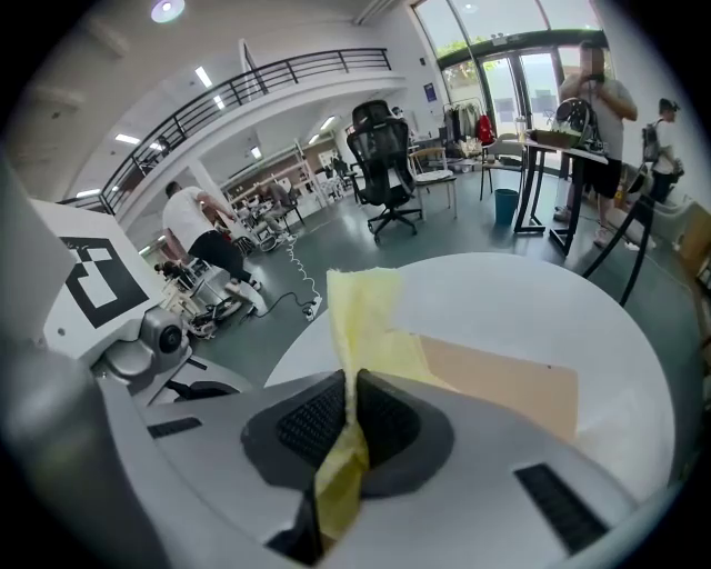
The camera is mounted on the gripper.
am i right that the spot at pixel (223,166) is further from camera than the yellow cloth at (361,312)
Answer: yes
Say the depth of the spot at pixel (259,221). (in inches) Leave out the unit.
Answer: 136.4
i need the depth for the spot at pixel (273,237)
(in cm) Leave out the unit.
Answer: 283.3
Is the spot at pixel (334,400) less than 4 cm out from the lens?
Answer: no
